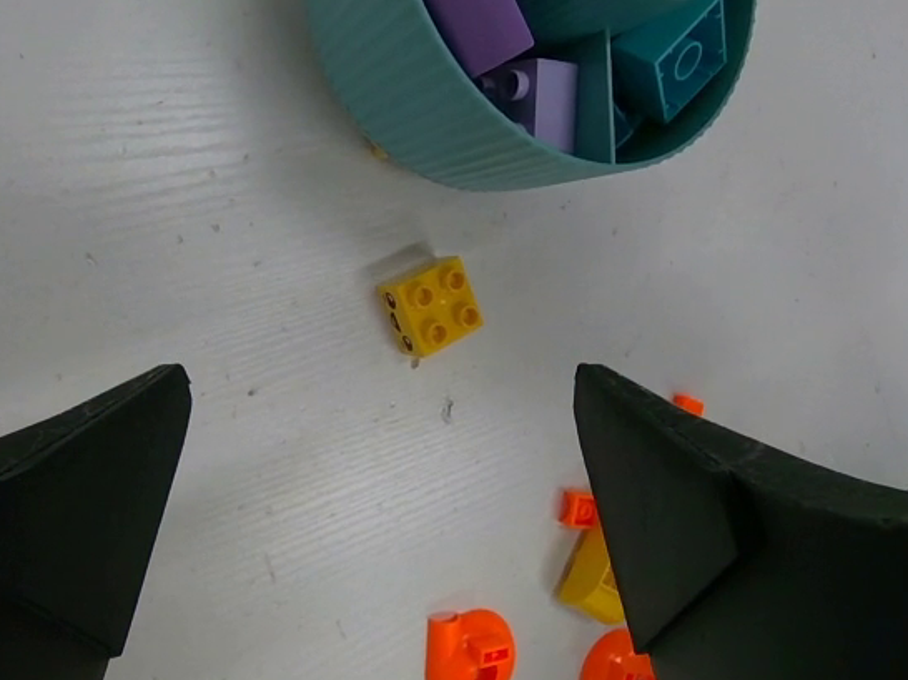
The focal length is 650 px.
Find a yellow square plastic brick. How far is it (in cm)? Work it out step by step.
Location: (433, 308)
Opposite edges: (416, 271), (447, 345)
Size in pixels = √((447 - 416)² + (345 - 271)²) = 80 px
Physical size ≈ 3.2 cm
Depth = focal length · physical size / size in pixels = 650 · 3.2 / 80 = 26.0 cm
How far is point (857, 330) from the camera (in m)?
0.43
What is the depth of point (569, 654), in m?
0.32
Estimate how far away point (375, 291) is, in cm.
26.9
